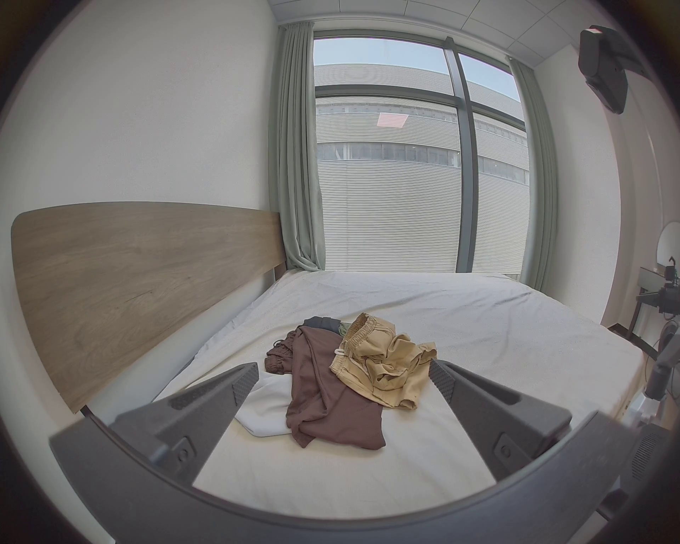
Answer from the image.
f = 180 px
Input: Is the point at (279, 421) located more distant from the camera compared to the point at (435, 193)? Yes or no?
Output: No
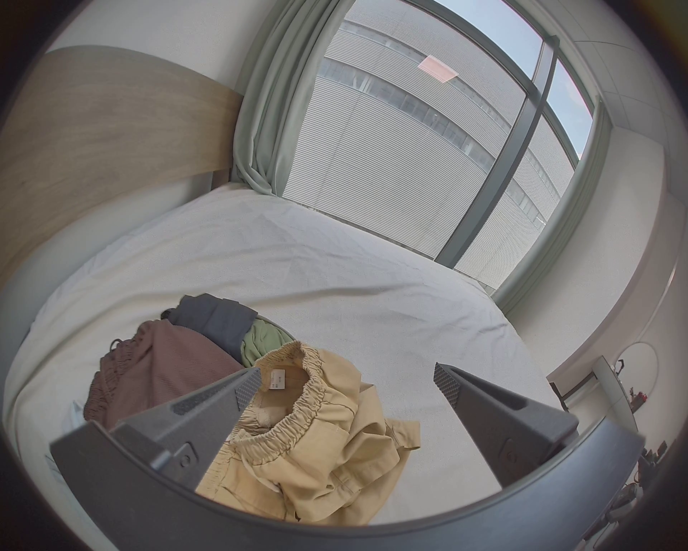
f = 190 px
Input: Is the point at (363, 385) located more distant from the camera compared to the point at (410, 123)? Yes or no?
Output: No
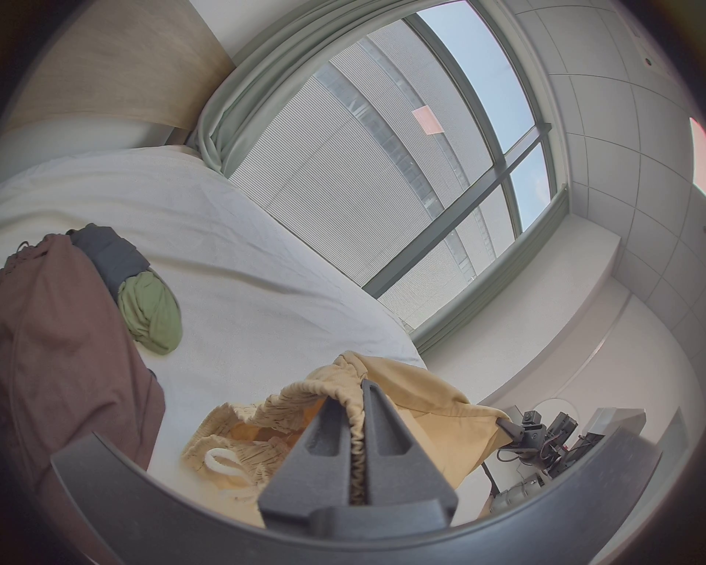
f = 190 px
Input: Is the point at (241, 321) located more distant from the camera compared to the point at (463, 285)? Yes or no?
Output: No
